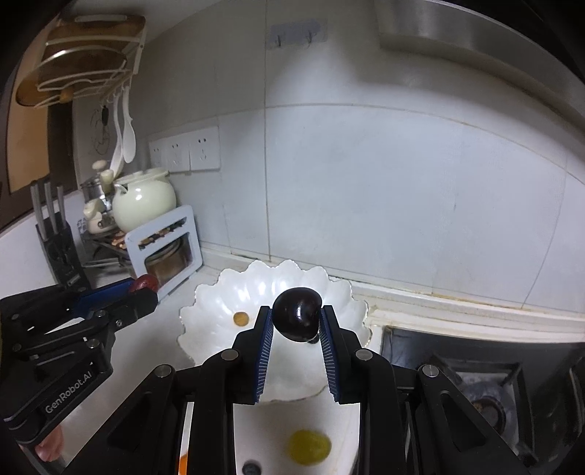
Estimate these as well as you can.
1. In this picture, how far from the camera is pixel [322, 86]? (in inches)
11.2
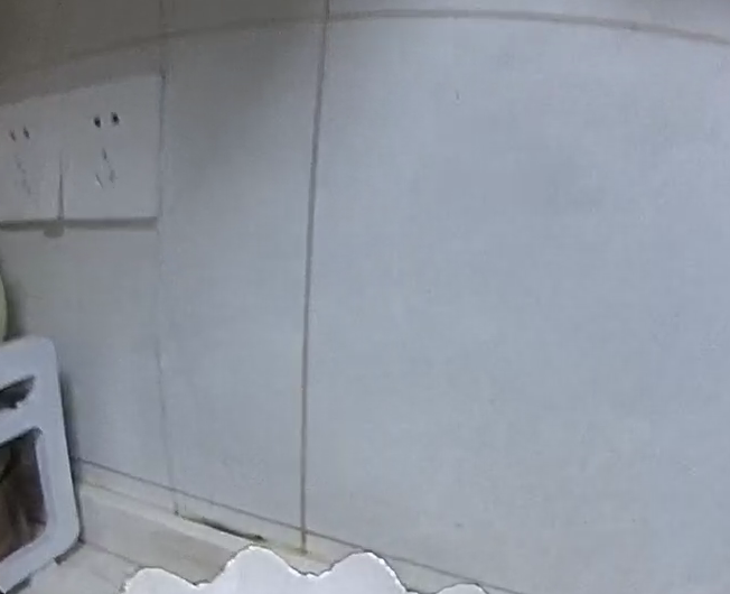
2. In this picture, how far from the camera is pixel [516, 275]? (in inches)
12.6
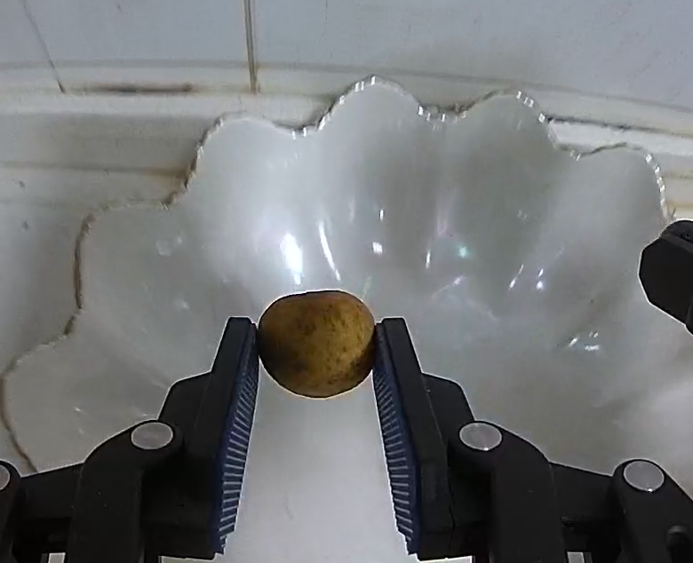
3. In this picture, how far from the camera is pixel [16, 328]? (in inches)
8.9
